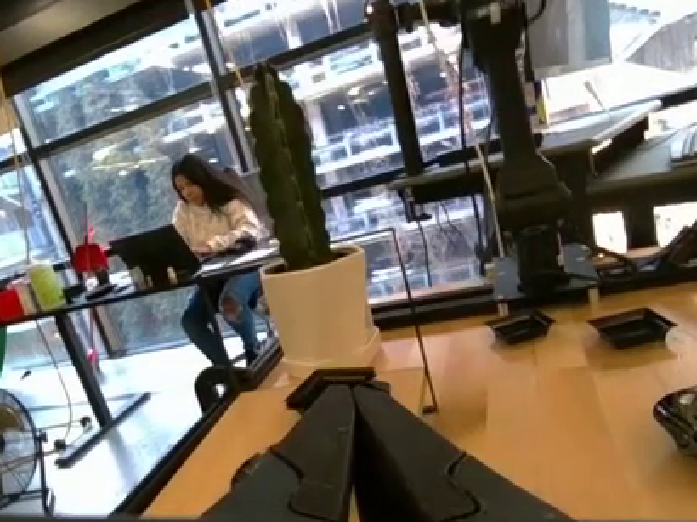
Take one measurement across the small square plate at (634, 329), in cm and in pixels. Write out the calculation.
True size ≈ 6.5 cm
Edges: (602, 335), (668, 320)
Size in the image = √((668 − 602)² + (335 − 320)²) = 68 px
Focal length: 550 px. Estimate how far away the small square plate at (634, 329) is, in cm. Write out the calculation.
Distance = focal length × true size / size in the image = 550 × 6.5 / 68 = 52.6 cm
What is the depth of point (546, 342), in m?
0.610
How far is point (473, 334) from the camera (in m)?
0.689
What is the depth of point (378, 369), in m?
0.657
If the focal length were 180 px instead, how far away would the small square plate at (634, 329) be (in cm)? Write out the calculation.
Distance = focal length × true size / size in the image = 180 × 6.5 / 68 = 17.2 cm
